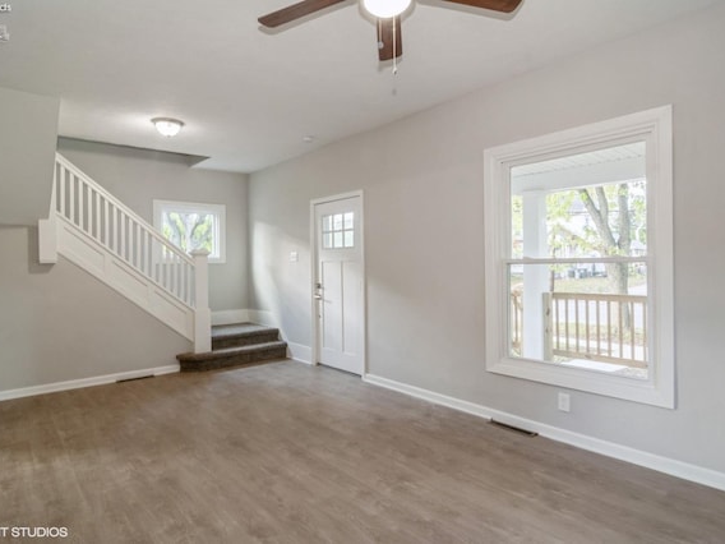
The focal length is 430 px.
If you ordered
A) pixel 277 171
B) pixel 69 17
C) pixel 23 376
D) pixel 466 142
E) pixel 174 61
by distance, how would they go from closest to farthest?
1. pixel 69 17
2. pixel 174 61
3. pixel 466 142
4. pixel 23 376
5. pixel 277 171

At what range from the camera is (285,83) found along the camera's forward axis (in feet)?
11.8

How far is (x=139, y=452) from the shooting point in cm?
314

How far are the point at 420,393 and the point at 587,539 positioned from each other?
225 cm

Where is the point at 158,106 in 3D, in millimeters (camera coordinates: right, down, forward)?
(-1909, -1553, 4075)

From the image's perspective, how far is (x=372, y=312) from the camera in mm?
4862

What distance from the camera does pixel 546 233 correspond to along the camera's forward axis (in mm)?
3554

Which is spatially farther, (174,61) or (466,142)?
(466,142)

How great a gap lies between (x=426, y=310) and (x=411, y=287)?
0.31 meters

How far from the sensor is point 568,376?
3138mm

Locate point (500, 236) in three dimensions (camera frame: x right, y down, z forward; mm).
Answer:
(1158, -293, 3567)

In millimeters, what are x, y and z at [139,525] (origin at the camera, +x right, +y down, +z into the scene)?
(-1155, 1316, 2256)

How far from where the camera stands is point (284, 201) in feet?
20.7

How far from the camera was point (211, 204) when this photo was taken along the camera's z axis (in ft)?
22.5

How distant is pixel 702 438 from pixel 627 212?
1.50 m

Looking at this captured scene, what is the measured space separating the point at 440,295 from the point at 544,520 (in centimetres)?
212

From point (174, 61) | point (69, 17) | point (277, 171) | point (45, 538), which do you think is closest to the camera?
point (45, 538)

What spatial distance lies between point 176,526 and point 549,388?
104 inches

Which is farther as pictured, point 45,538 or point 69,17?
point 69,17

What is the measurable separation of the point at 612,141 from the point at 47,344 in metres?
5.61

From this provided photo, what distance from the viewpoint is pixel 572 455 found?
9.68 feet

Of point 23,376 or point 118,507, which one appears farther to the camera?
point 23,376

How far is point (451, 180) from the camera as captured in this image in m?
3.93
